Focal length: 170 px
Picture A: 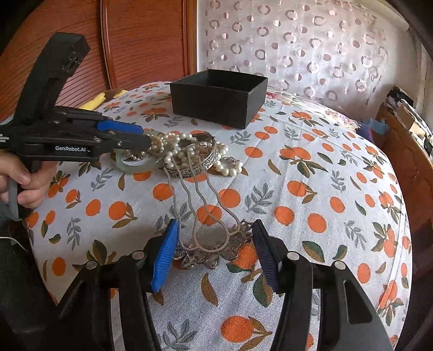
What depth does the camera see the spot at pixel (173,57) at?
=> 98.7 cm
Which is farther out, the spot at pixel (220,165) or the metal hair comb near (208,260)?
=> The spot at pixel (220,165)
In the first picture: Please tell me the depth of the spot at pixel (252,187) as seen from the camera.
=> 15.9 cm
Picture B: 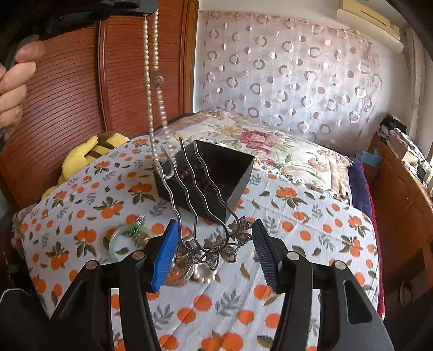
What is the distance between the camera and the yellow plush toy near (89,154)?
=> 51.5 cm
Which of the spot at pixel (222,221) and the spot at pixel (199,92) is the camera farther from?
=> The spot at pixel (199,92)
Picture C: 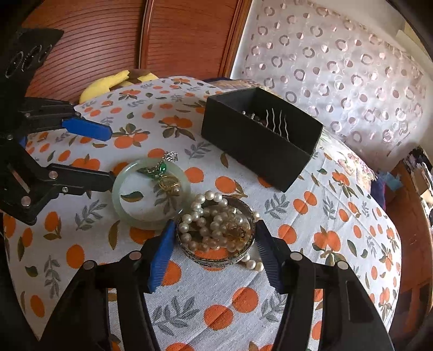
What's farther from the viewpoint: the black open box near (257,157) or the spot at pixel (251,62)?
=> The spot at pixel (251,62)
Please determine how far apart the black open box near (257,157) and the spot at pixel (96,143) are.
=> 19.8 cm
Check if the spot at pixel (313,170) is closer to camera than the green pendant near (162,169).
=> No
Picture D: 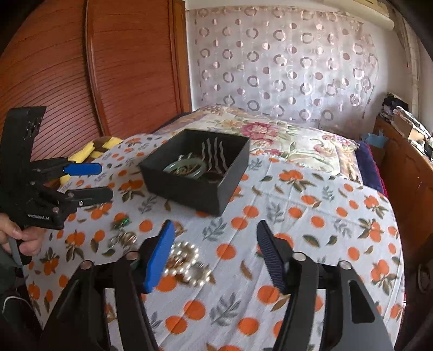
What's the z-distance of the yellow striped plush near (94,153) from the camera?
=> 52.8 cm
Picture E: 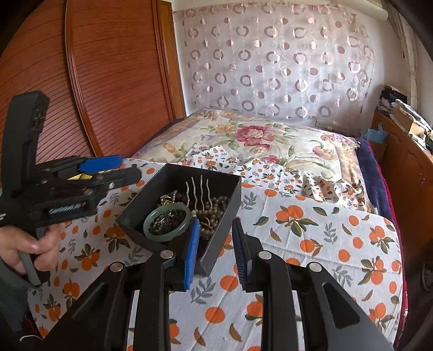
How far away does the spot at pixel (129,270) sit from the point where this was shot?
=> 6.8 cm
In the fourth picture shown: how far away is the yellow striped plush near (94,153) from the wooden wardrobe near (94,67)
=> 51.6 cm
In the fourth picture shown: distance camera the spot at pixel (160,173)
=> 20.5 cm
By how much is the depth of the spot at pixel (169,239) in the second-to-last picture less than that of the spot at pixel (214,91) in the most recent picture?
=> 181.3 cm
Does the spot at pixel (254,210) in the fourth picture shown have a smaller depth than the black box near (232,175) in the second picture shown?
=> Yes
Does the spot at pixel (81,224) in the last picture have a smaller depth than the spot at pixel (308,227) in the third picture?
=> No
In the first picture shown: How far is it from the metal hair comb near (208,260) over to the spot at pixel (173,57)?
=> 138.0 cm
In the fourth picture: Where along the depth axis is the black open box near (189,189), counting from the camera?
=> 19.7 cm
